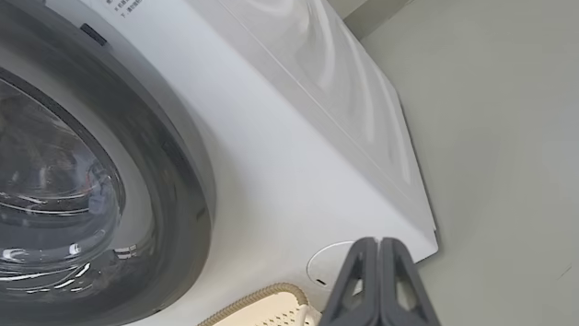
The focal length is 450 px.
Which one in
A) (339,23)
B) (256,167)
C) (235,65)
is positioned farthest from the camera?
(339,23)

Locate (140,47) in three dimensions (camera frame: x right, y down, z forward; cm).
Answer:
(-11.8, -9.3, 39.0)

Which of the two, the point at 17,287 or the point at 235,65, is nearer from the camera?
the point at 235,65

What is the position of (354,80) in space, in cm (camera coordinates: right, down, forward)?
(9.4, -11.6, 63.3)

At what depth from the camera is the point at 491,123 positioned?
64.5 centimetres

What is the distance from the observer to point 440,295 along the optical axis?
0.525 metres

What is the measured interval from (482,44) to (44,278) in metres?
0.757

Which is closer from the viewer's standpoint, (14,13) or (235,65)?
(14,13)

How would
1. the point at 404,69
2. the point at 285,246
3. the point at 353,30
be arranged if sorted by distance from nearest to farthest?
the point at 285,246, the point at 404,69, the point at 353,30

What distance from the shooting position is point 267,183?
0.480 meters

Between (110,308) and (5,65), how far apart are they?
12.35 inches

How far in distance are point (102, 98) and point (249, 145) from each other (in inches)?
5.36

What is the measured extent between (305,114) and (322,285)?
26.0 centimetres

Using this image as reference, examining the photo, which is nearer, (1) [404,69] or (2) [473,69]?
(2) [473,69]

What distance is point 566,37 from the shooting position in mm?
639

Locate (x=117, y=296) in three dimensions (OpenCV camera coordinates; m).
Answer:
(-0.194, 0.153, 0.546)

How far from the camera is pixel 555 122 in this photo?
0.553 metres

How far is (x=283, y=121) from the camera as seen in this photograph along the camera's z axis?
0.430 meters

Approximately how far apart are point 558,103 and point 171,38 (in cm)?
50.0

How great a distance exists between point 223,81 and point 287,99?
0.058 m

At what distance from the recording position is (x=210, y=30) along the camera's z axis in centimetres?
38.0

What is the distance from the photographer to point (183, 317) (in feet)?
2.112

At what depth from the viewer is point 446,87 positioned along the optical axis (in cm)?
78.2
